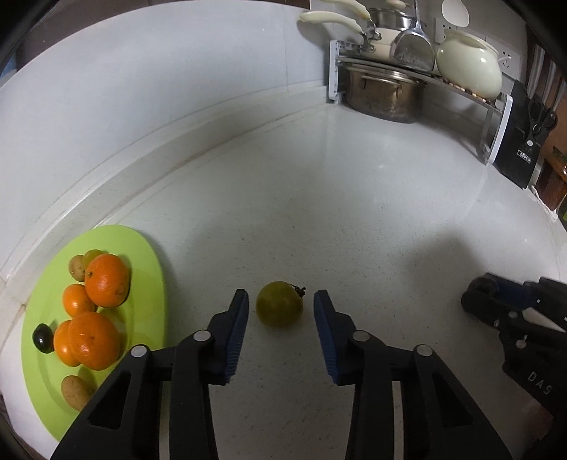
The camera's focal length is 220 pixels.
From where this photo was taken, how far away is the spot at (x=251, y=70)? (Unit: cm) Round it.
27 centimetres
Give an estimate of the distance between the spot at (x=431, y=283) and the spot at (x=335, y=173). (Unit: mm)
155 millimetres
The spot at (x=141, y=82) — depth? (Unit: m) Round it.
0.17 metres
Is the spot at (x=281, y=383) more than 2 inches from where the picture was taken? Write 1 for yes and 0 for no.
1
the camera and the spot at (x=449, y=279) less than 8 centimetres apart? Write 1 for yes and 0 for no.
0
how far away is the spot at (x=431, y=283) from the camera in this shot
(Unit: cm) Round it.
14 centimetres
